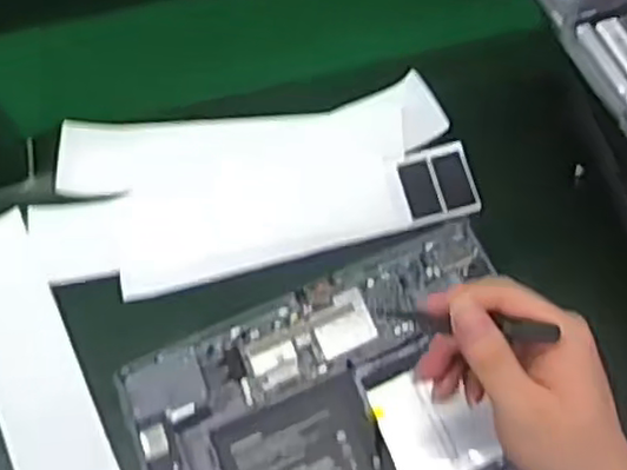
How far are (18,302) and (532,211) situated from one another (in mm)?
390

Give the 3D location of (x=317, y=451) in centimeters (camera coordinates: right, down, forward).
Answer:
(0.4, 13.3, 49.7)

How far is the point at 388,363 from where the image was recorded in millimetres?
511

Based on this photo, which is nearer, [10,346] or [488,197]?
[10,346]

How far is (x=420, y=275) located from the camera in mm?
537

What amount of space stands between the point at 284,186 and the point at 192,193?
73 mm

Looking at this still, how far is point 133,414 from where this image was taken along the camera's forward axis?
0.520 metres

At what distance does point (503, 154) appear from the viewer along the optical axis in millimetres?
639

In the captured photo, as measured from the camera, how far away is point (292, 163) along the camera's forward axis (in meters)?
0.635

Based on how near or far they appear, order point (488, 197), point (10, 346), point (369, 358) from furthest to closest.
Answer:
point (488, 197) > point (10, 346) > point (369, 358)

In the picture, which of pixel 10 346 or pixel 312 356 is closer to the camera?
pixel 312 356

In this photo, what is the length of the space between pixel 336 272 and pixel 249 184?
130 mm

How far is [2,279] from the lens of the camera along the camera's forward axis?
60.4 cm

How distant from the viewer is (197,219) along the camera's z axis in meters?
0.630

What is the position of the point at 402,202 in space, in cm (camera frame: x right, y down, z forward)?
(6.8, -2.5, 59.2)

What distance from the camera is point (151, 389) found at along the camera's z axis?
0.526 metres

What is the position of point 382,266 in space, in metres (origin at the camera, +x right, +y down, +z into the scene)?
(0.049, 0.022, 0.545)

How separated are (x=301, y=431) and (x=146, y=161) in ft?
0.852

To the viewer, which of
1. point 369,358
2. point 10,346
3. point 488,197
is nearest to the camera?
point 369,358

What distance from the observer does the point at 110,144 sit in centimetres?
63.9

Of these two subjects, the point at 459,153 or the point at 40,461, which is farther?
the point at 459,153

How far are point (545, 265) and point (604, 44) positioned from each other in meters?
0.190

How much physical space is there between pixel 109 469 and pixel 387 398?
0.653ft
